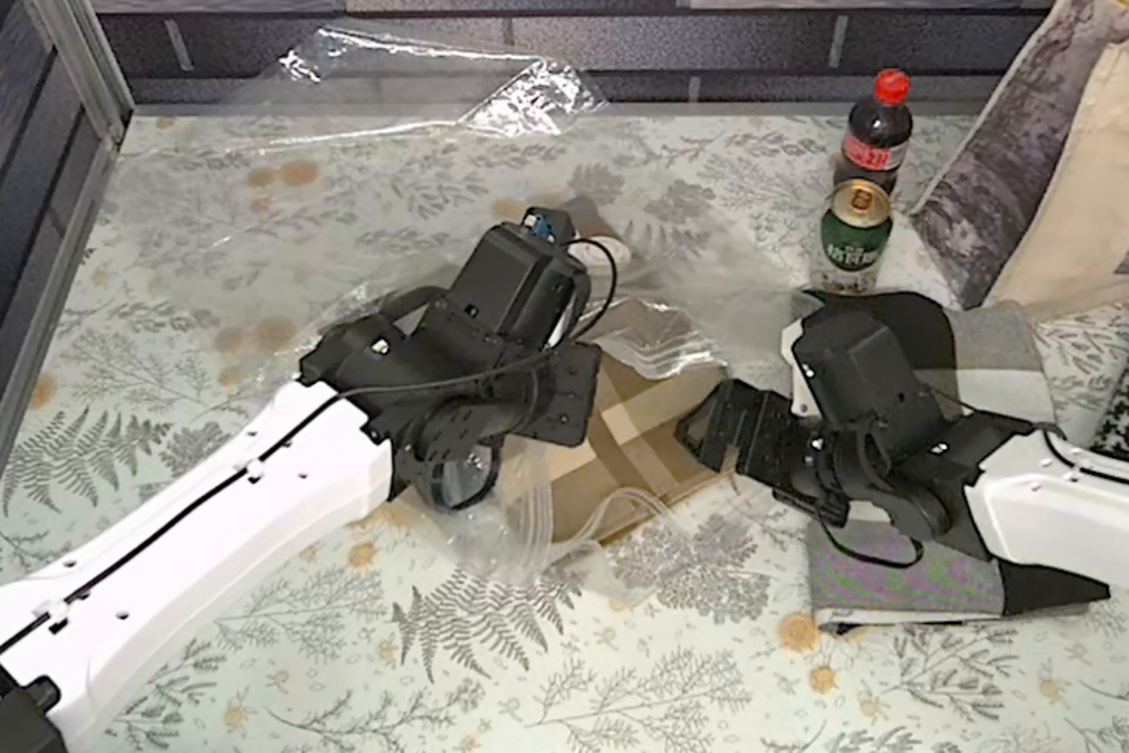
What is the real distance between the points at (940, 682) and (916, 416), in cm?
27.2
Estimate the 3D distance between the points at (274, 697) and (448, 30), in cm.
66.5
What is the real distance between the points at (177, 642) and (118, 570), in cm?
4.3
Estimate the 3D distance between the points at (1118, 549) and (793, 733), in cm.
36.9
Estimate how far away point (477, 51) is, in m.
1.192
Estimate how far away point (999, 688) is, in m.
0.851
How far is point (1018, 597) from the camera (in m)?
0.860
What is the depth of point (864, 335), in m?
0.713
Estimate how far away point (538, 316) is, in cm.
62.6
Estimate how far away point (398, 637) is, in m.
0.874
